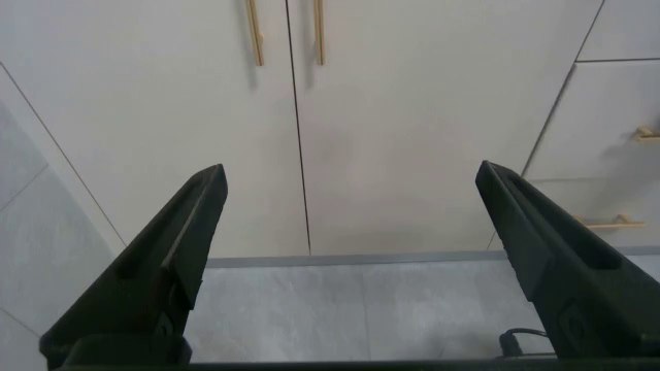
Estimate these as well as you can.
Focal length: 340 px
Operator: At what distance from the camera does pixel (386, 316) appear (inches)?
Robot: 30.3
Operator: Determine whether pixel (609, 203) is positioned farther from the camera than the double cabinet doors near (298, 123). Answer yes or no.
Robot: yes
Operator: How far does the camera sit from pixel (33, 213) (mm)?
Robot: 557
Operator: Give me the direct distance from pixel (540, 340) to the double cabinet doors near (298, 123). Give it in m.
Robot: 0.691
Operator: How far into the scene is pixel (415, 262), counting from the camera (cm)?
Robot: 86.7
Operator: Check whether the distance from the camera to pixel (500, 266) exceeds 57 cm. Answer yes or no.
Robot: yes
